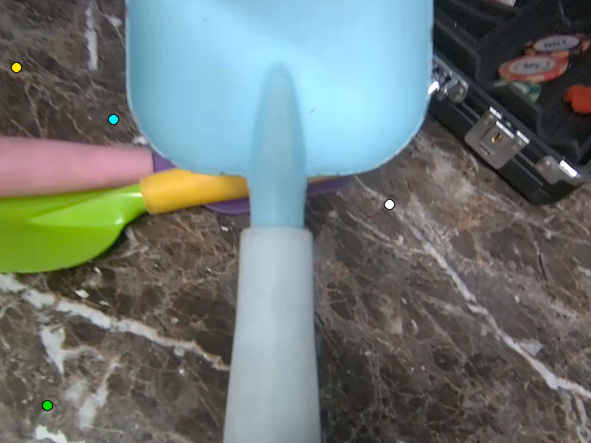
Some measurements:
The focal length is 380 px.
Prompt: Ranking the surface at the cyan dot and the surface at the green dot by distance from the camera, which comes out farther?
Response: surface at the cyan dot

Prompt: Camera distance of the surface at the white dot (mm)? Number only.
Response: 228

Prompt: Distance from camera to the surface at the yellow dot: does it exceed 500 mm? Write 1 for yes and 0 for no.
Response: 0

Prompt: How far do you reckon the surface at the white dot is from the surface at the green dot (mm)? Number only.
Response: 192

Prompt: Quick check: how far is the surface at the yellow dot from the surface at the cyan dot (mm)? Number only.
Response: 62

